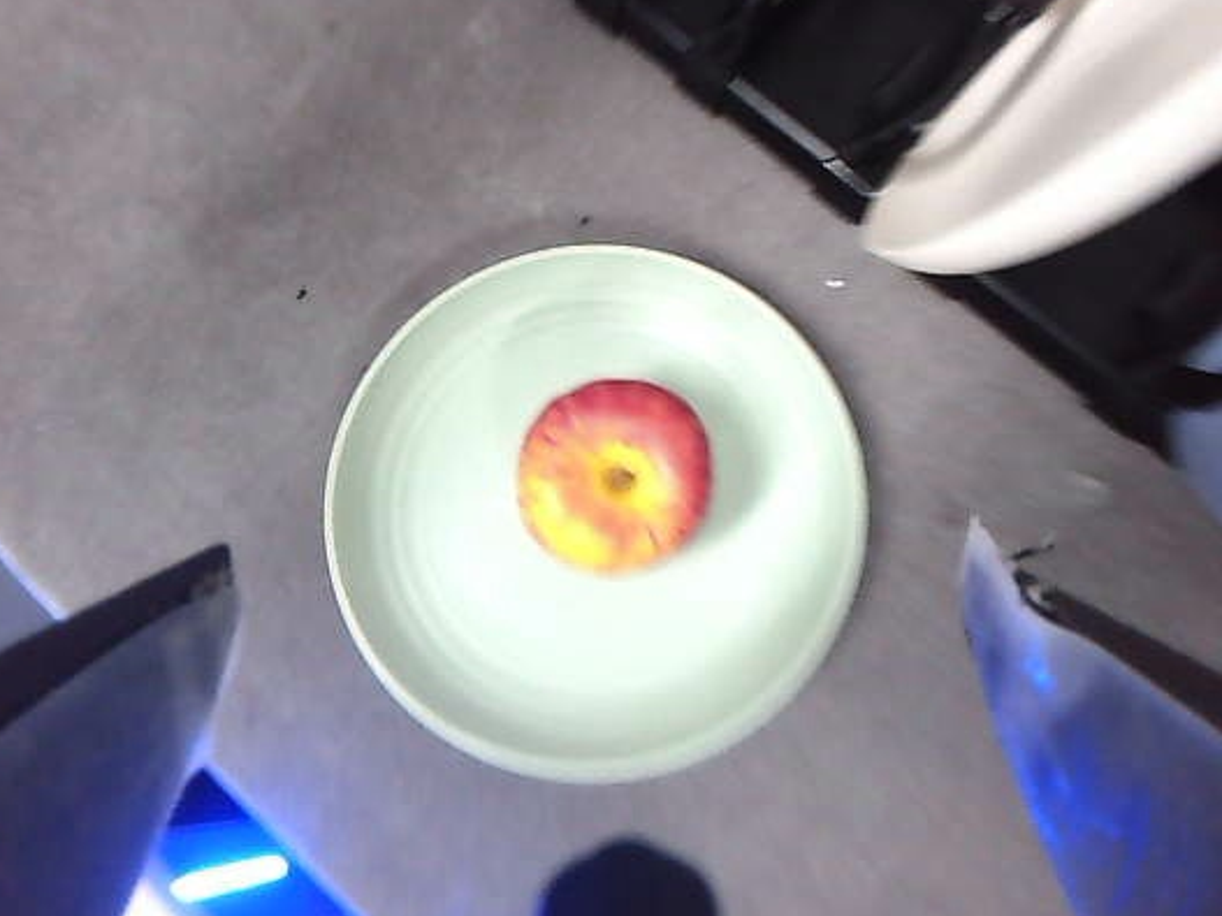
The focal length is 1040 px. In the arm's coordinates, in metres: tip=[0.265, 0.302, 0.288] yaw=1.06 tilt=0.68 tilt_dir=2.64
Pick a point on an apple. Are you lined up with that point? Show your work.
Apple: pixel (617, 474)
Spot straight below the gripper: (608, 665)
Error right in the picture ≈ 0.003 m
Error up in the picture ≈ 0.059 m
Picture right, in the arm's axes = (cos(yaw), sin(yaw)) = (cos(1.06), sin(1.06)) = (0.489, 0.872)
Picture up, in the arm's axes = (-sin(yaw), cos(yaw)) = (-0.872, 0.489)
Move = error right × picture right + error up × picture up = 0.003 × (0.489, 0.872) + 0.059 × (-0.872, 0.489) = (-0.050, 0.031) m
Goal = tip + move = (0.265, 0.302) + (-0.050, 0.031) = (0.215, 0.333) m
Distance to move = √((-0.050)² + 0.031²) = 0.059 m
Lined up (within 0.02 m)? 0.059 ≥ 0.02, so no
